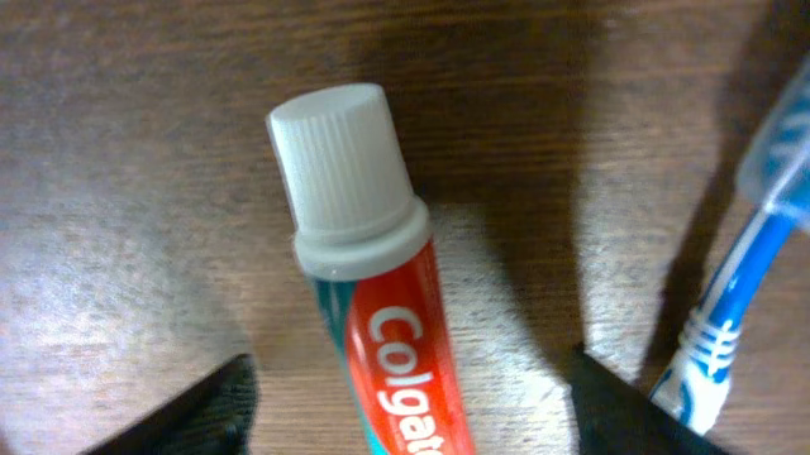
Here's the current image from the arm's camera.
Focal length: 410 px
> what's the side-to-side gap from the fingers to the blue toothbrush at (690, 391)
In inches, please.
Right by 2.4 inches.
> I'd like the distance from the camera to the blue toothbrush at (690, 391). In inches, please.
3.4 inches.
